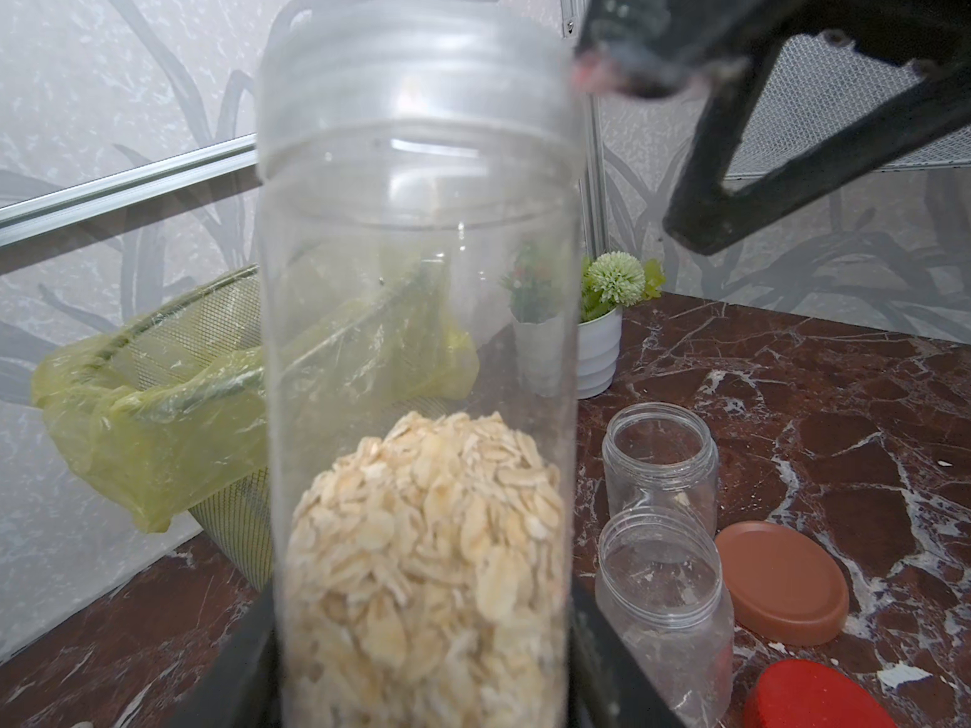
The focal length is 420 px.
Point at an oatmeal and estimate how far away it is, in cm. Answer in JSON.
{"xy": [424, 549], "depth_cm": 5.5}
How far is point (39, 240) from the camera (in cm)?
43.6
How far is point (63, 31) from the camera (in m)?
0.41
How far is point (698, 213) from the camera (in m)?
0.11
